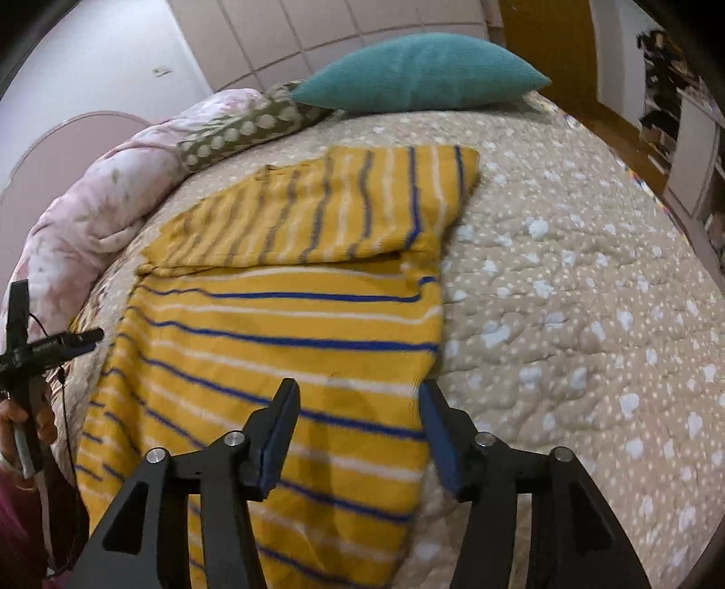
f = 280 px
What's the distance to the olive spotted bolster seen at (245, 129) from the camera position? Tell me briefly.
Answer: The range from the camera to the olive spotted bolster seen at (245, 129) is 46.4 centimeters.
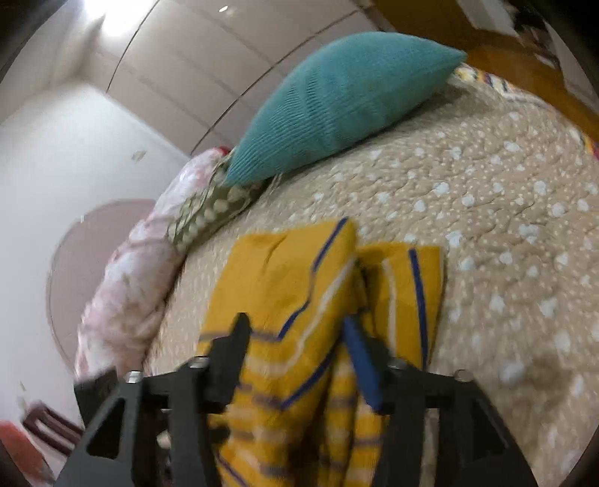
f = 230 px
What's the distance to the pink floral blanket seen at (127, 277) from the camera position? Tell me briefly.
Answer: The range from the camera to the pink floral blanket seen at (127, 277) is 57.9 centimeters.
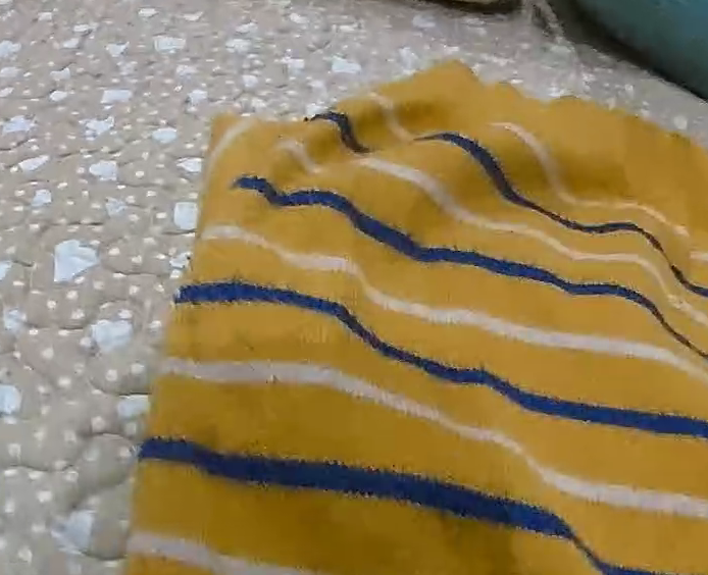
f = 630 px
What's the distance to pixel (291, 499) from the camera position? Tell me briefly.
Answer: The range from the camera to pixel (291, 499) is 11.5 centimeters.
